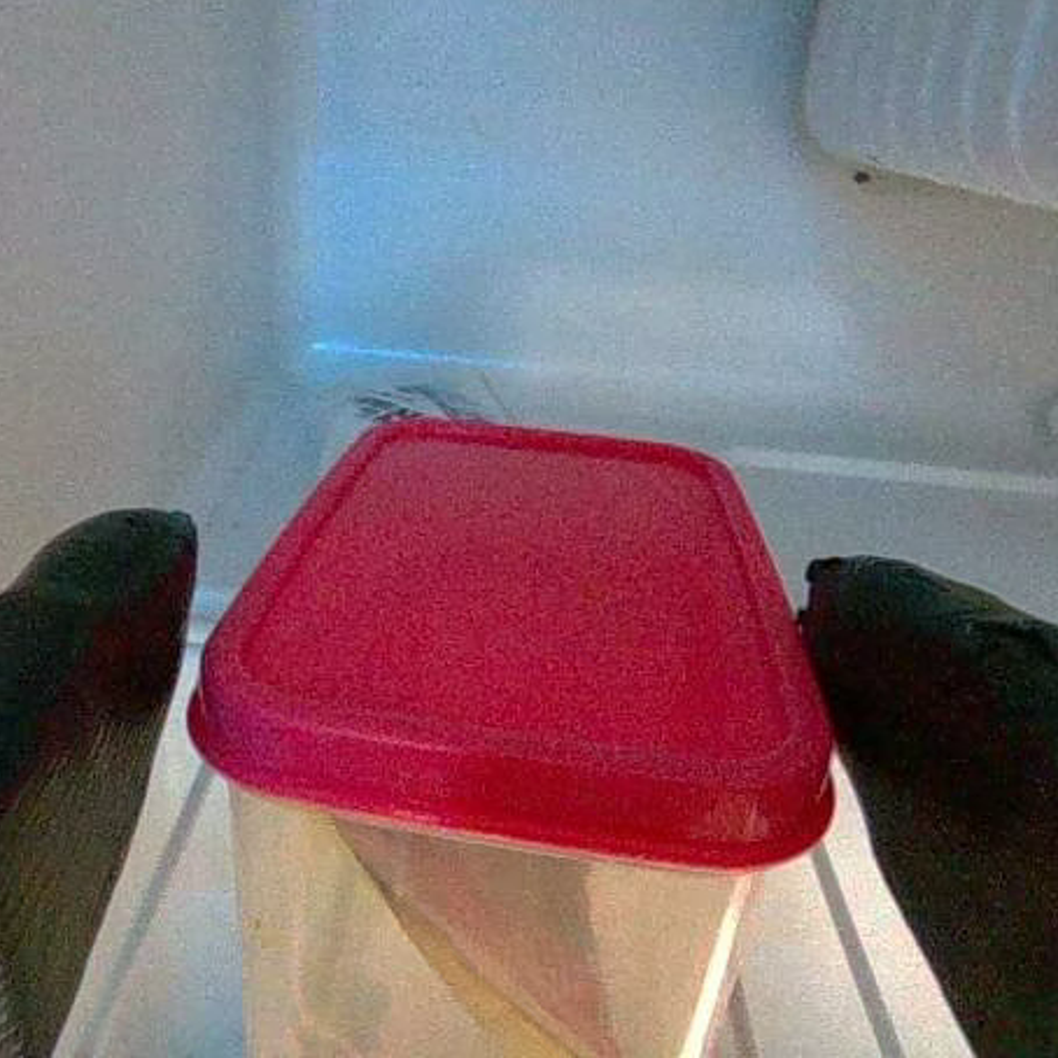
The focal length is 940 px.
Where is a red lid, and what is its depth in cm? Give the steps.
Pixel: (511, 618)
Opposite edges: (238, 598), (809, 672)
Size in the image = √((809 - 238)² + (672 - 598)²) = 576 px
True size ≈ 5.8 cm
Distance = focal length × true size / size in the image = 940 × 5.8 / 576 = 9.5 cm
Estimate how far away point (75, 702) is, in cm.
6.8
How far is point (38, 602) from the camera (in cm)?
7.6
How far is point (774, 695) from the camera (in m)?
0.088
